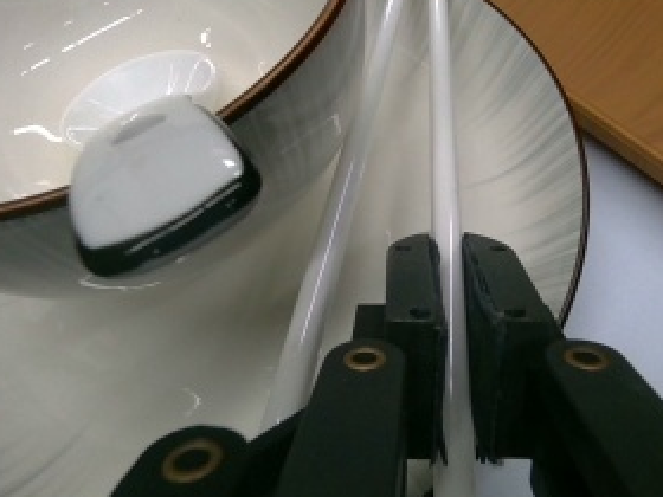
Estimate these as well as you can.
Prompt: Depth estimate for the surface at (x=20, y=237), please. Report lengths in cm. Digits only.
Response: 7.7

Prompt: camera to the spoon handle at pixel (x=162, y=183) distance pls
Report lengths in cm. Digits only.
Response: 4.9

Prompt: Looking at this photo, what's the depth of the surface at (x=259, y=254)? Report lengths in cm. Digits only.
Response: 14.2

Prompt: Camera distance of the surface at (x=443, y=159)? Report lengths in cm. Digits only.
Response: 11.7

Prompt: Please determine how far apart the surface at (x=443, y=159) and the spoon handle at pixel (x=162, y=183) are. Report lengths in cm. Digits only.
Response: 8.0

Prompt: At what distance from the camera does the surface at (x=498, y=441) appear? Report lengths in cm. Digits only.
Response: 7.3

